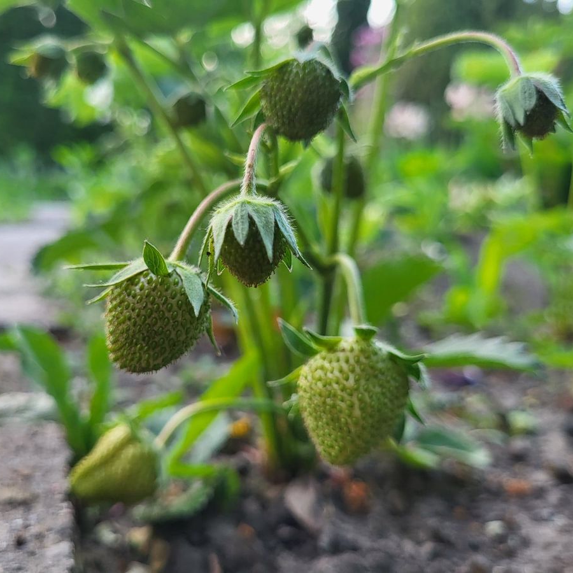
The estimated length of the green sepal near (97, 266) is 1.2 centimeters.
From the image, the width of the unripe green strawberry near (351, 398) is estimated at 2.2 centimeters.
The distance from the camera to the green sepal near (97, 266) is 16.9 centimeters.
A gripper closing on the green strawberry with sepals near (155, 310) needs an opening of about 2.3 centimeters.
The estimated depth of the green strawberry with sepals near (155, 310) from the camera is 16.7 centimeters.
